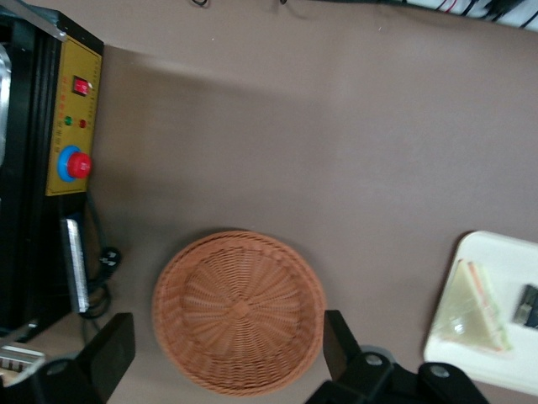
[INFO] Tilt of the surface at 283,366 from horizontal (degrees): 46
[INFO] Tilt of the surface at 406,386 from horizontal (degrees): 88
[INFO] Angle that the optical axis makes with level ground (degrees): 83
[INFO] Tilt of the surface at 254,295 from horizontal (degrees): 1
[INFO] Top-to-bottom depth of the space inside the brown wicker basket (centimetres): 4.6
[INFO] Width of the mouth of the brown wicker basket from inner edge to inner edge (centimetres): 27.6
